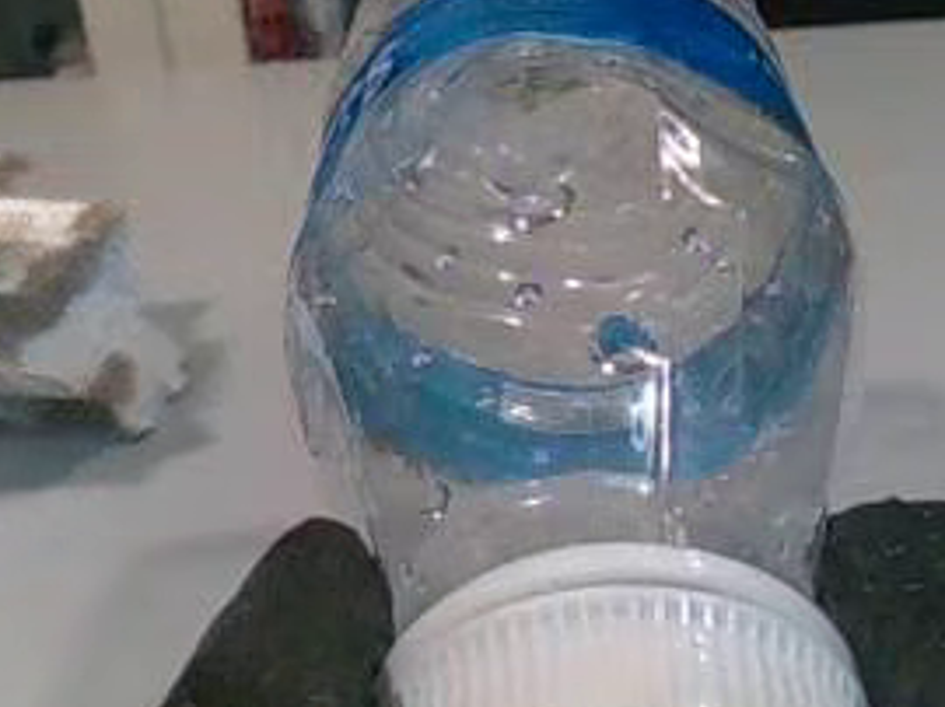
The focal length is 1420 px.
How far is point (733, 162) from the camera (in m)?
0.110
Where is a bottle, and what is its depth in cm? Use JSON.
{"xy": [572, 253], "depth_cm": 10.4}
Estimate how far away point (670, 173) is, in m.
0.109
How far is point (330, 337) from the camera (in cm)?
10.8
